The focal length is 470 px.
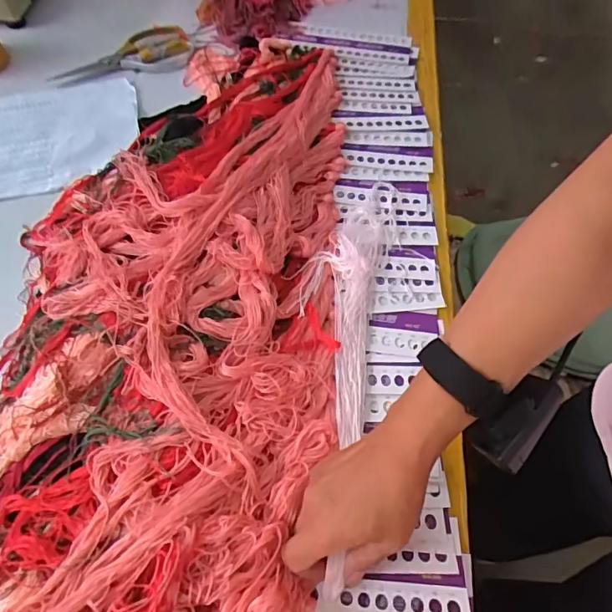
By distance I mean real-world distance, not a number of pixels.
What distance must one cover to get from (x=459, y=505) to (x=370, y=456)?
0.434 feet

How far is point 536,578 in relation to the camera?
32.22 inches

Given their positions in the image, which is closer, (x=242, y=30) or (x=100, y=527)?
(x=100, y=527)

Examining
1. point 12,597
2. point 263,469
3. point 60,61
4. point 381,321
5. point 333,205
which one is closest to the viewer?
point 12,597

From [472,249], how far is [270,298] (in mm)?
518

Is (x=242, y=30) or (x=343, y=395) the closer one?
(x=343, y=395)

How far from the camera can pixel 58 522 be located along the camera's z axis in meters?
0.357

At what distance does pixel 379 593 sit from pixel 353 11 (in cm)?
87.1

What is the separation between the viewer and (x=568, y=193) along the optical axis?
0.285 meters

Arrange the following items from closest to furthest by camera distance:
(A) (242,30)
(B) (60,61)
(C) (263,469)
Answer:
(C) (263,469) < (A) (242,30) < (B) (60,61)

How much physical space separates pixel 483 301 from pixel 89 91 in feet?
2.207

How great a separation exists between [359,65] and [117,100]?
371 millimetres

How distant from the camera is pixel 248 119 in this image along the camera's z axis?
0.609 metres

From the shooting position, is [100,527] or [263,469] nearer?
[100,527]

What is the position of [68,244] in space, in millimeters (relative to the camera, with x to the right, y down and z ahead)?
(-257, -66, 507)

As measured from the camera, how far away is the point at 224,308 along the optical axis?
1.513 feet

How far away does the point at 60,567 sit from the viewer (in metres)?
0.329

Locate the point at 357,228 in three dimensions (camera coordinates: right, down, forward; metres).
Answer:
(0.061, -0.091, 0.551)

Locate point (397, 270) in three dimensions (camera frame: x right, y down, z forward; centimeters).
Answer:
(10.3, -4.0, 52.8)

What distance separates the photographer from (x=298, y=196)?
56.5cm

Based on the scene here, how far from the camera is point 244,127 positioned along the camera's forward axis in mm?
590

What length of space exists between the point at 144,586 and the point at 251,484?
103mm

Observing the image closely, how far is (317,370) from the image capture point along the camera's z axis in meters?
0.451
